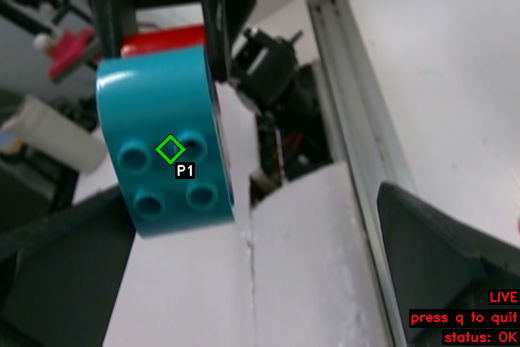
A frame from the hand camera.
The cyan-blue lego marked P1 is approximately 1.2 inches in width.
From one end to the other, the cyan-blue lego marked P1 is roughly 2.2 inches.
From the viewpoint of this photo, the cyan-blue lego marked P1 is 4.8 inches away.
